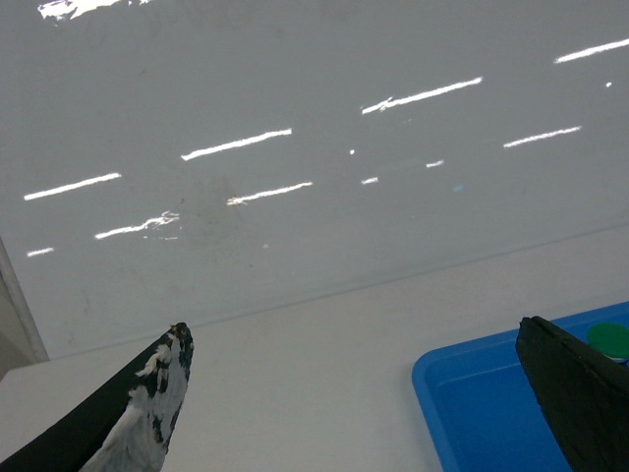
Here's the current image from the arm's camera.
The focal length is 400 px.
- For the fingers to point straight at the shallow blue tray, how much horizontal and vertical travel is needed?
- 15.3 centimetres right and 27.8 centimetres down to line up with the shallow blue tray.
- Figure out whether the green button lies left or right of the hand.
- Hmm, right.
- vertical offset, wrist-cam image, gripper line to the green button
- A correction of 18.3 centimetres down.
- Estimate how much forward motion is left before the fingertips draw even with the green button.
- 18.4 centimetres more.
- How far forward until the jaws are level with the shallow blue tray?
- That'd be 16.2 centimetres.
